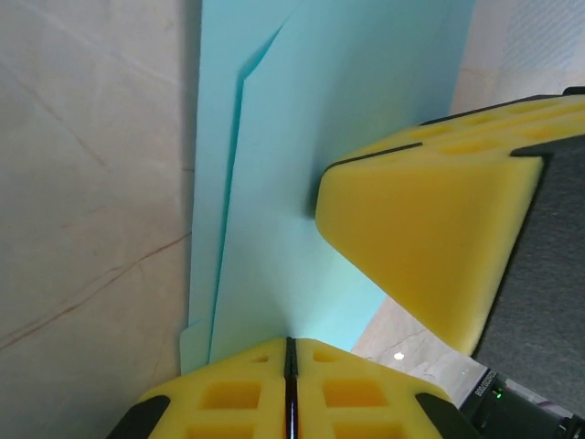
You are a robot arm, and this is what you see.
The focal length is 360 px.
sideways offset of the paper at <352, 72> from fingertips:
1.3 cm to the right
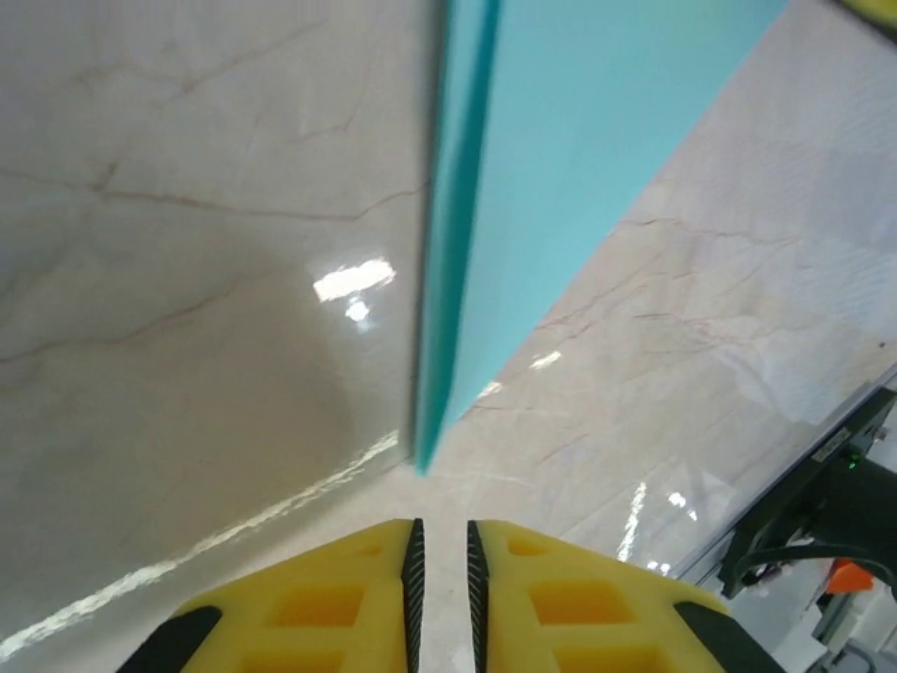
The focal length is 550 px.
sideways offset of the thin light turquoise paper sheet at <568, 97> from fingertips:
2.0 cm to the right
